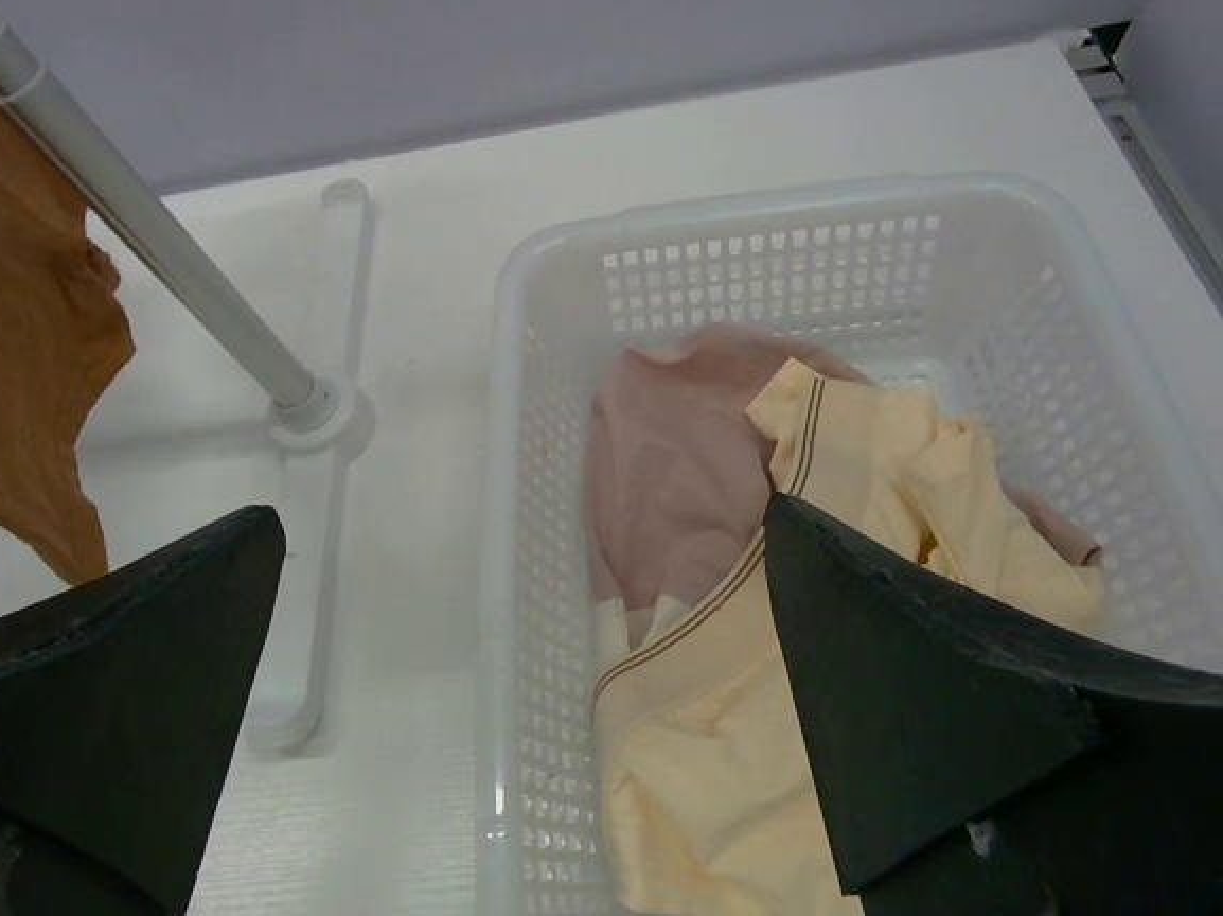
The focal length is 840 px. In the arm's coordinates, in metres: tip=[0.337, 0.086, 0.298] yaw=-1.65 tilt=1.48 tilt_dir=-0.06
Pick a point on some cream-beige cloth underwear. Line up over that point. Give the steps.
Cream-beige cloth underwear: pixel (768, 758)
Spot straight below the gripper: (643, 772)
Gap right in the image ≈ 0.048 m
Gap up in the image ≈ 0.004 m
Image right, in the arm's axes = (cos(yaw), sin(yaw)) = (cos(-1.65), sin(-1.65)) = (-0.079, -0.997)
Image up, in the arm's axes = (-sin(yaw), cos(yaw)) = (0.997, -0.079)
Move = gap right · image right + gap up · image up = 0.048 · (-0.079, -0.997) + 0.004 · (0.997, -0.079) = (0.000, -0.048) m
Target = tip + move = (0.337, 0.086) + (0.000, -0.048) = (0.337, 0.038) m
Length of the move = √(0.000² + (-0.048)²) = 0.048 m
Already lined up (within 0.02 m)? 0.048 ≥ 0.02, so no
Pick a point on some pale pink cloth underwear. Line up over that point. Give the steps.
Pale pink cloth underwear: pixel (681, 469)
Spot straight below the gripper: (643, 772)
Gap right in the image ≈ 0.027 m
Gap up in the image ≈ 0.139 m
Image right, in the arm's axes = (cos(yaw), sin(yaw)) = (cos(-1.65), sin(-1.65)) = (-0.079, -0.997)
Image up, in the arm's axes = (-sin(yaw), cos(yaw)) = (0.997, -0.079)
Move = gap right · image right + gap up · image up = 0.027 · (-0.079, -0.997) + 0.139 · (0.997, -0.079) = (0.136, -0.038) m
Target = tip + move = (0.337, 0.086) + (0.136, -0.038) = (0.473, 0.048) m
Length of the move = √(0.136² + (-0.038)²) = 0.141 m
Already lined up (within 0.02 m)? 0.141 ≥ 0.02, so no
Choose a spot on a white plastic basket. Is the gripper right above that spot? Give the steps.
White plastic basket: pixel (759, 217)
Spot straight below the gripper: (643, 772)
Gap right in the image ≈ 0.077 m
Gap up in the image ≈ 0.233 m
Image right, in the arm's axes = (cos(yaw), sin(yaw)) = (cos(-1.65), sin(-1.65)) = (-0.079, -0.997)
Image up, in the arm's axes = (-sin(yaw), cos(yaw)) = (0.997, -0.079)
Move = gap right · image right + gap up · image up = 0.077 · (-0.079, -0.997) + 0.233 · (0.997, -0.079) = (0.226, -0.095) m
Target = tip + move = (0.337, 0.086) + (0.226, -0.095) = (0.563, -0.009) m
Length of the move = √(0.226² + (-0.095)²) = 0.245 m
Lined up (within 0.02 m)? 0.245 ≥ 0.02, so no
